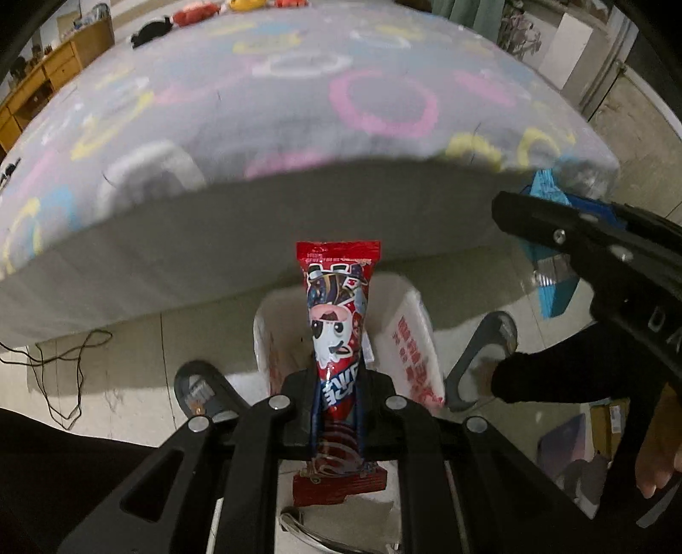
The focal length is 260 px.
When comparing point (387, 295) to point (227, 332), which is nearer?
point (387, 295)

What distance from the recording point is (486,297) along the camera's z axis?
0.616 metres

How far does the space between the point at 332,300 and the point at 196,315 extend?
21.49 inches

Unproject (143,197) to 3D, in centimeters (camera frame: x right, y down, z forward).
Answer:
(-14.4, -6.6, 14.5)

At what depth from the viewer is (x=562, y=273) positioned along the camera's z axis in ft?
0.256

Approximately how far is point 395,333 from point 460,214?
223mm

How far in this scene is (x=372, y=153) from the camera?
0.168m

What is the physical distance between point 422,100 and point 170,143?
8.22 inches

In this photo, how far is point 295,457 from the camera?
0.063 m

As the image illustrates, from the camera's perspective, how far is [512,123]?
7.73 inches

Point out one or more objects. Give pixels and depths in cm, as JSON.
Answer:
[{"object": "long red snack wrapper", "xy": [338, 315], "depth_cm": 10.1}, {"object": "white plastic trash bag", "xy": [408, 341], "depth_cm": 38.2}]

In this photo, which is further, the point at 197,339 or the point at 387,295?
the point at 197,339

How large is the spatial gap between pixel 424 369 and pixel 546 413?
1.859ft

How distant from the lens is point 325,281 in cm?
10.9

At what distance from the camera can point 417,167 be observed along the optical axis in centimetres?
18.5

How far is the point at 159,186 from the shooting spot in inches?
5.78

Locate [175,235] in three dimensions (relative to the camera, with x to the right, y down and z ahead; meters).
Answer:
(-0.141, -0.045, 0.193)

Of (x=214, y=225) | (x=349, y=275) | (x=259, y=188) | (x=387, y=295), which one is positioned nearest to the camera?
(x=349, y=275)
